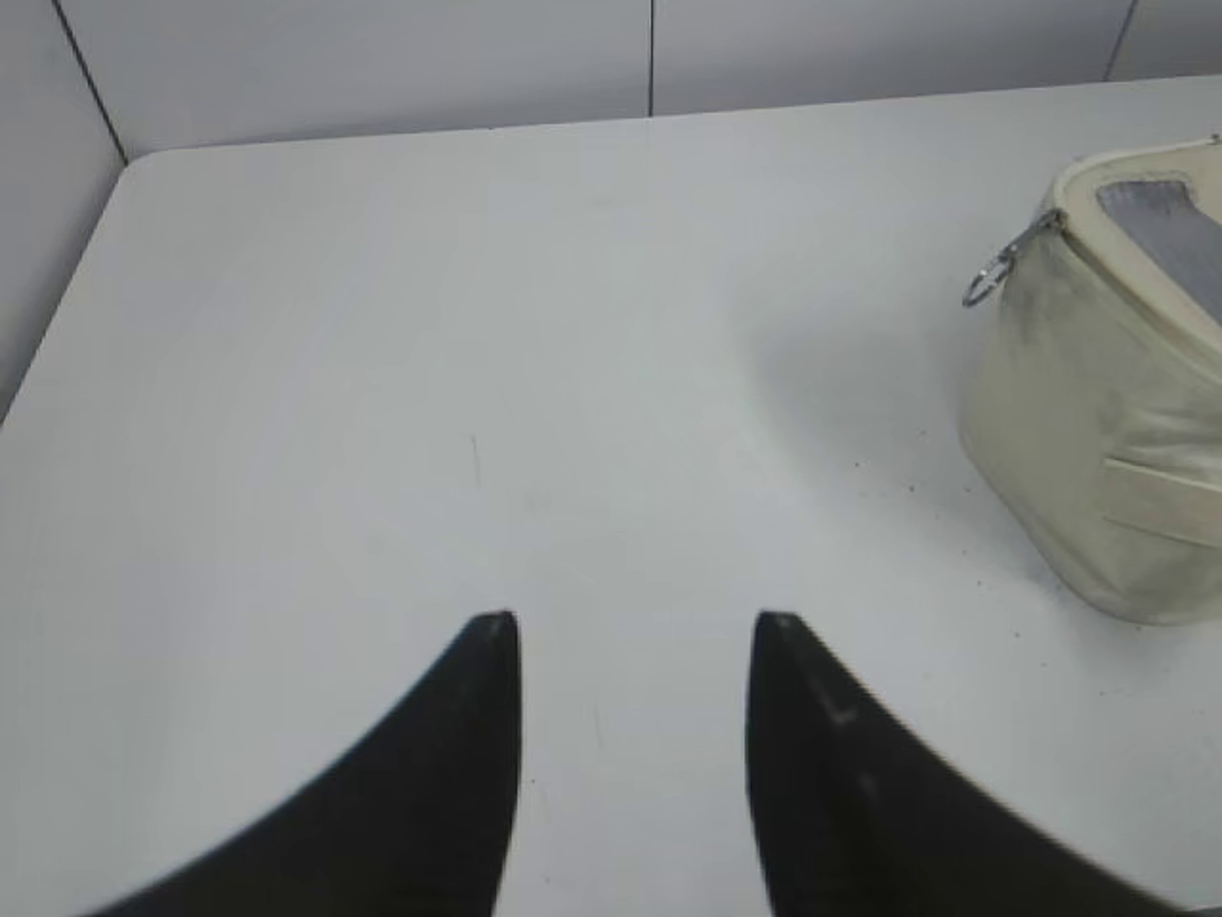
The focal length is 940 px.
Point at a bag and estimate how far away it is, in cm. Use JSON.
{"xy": [1108, 384], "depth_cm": 34.7}
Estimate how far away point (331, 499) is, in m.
0.452
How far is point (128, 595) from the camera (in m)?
0.416
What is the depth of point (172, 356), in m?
0.522
